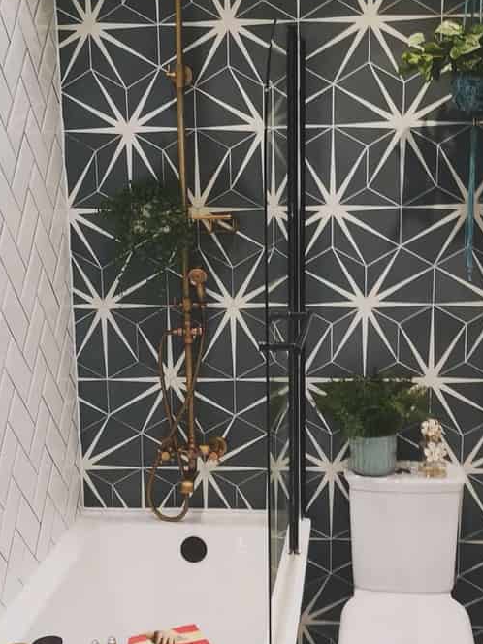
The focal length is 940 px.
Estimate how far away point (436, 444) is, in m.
3.201
